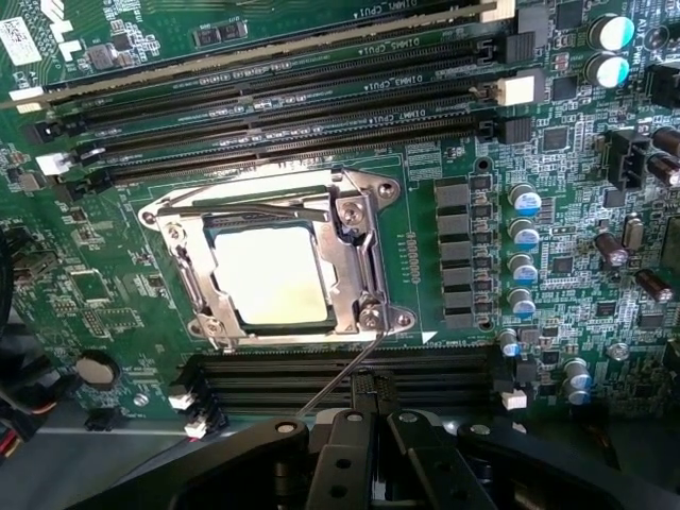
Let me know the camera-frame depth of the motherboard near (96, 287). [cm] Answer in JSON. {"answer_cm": 19.0}
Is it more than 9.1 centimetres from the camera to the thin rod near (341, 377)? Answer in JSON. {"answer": true}
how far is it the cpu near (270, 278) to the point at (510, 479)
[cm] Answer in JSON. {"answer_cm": 10.4}
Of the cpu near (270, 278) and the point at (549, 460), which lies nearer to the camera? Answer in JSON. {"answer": "point at (549, 460)"}
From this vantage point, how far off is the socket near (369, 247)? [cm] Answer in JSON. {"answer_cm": 15.2}
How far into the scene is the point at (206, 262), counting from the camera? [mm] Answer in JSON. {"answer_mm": 164}
